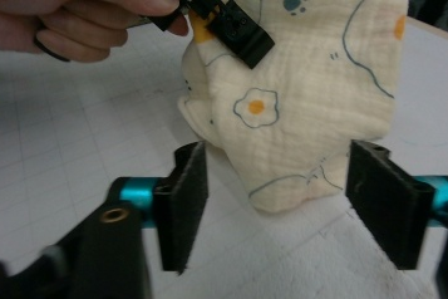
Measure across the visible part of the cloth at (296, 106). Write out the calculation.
Real span ≈ 14.9 cm
Edge pixels: (178, 106), (394, 106)
Apparent span = 394 − 178 = 216 px
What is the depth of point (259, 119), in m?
0.163
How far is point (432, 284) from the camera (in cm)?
14.3
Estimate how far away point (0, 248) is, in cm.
15.3
